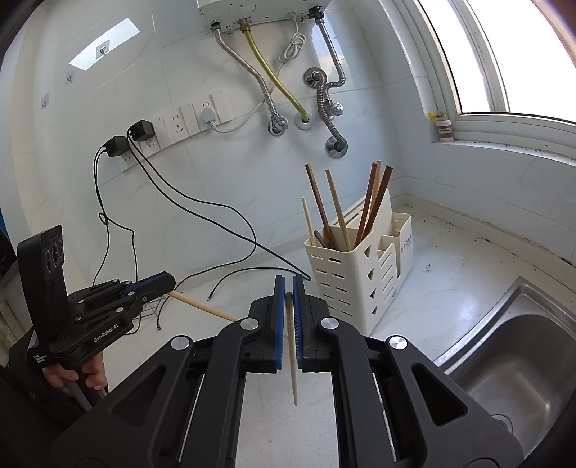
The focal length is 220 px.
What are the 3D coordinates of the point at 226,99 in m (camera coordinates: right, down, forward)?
(-0.150, -0.321, 0.474)

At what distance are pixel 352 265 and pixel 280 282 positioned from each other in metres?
0.15

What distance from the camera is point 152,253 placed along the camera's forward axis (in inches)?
22.38

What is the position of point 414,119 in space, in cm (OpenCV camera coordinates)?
(35.5, -30.1, 48.9)

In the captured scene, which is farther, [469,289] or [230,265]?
[230,265]

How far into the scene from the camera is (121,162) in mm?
463

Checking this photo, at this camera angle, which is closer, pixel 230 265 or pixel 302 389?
pixel 302 389

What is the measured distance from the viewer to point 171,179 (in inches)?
20.44

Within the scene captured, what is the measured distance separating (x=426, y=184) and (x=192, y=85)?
0.71m

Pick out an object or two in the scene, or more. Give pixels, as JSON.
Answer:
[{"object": "pale cream chopstick", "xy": [292, 356]}]

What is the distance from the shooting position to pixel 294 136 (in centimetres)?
54.8

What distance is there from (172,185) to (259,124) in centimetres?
27.7

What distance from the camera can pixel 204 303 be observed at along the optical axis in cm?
52.3

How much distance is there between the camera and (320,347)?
71 mm

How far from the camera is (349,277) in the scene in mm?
250

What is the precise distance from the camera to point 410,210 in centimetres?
62.6

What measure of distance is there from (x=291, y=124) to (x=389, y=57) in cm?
36.4
